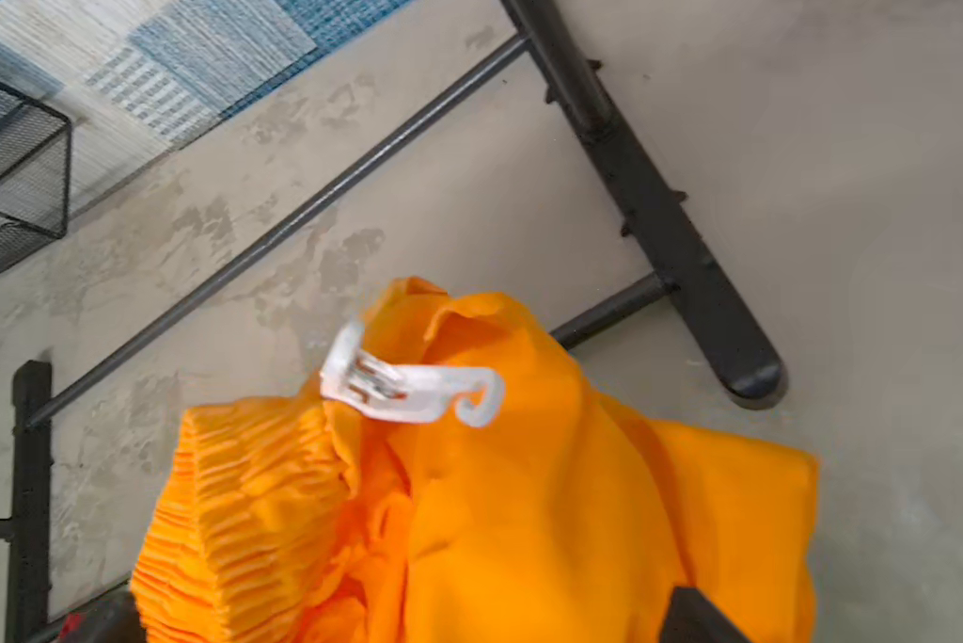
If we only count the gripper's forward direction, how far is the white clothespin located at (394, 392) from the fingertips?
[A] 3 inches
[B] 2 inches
[A]
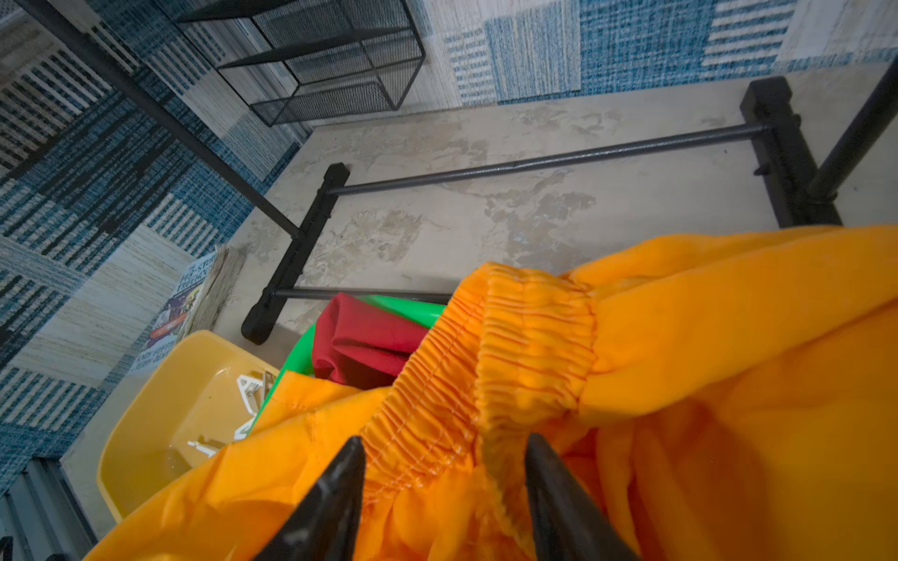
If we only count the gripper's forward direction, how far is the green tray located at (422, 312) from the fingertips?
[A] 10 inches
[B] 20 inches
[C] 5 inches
[C]
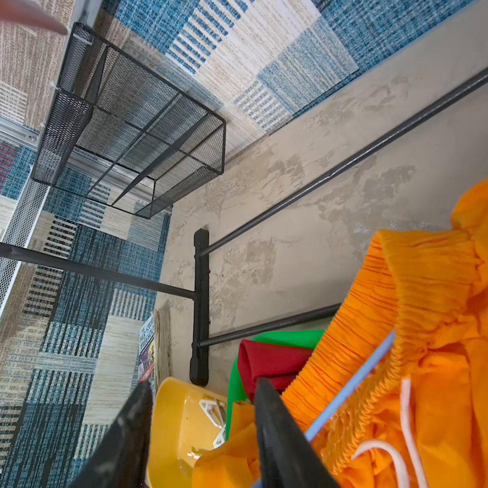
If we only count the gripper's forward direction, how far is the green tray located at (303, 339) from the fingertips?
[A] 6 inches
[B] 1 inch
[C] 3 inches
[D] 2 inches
[A]
